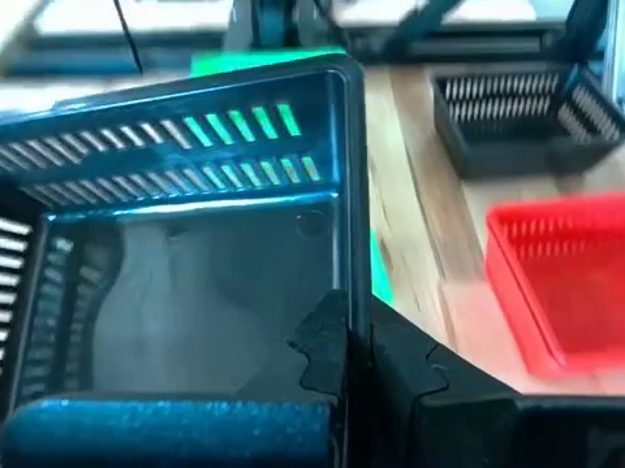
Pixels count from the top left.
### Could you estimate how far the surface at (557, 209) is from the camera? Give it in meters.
About 0.284 m.

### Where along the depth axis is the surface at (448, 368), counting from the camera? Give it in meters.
About 0.066 m.

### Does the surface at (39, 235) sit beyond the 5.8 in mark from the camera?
Yes.

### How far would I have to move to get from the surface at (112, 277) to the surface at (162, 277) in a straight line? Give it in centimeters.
About 2.7 cm.

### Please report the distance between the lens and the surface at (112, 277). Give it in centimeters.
About 20.1 cm.

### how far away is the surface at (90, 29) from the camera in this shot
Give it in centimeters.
About 55.5 cm.

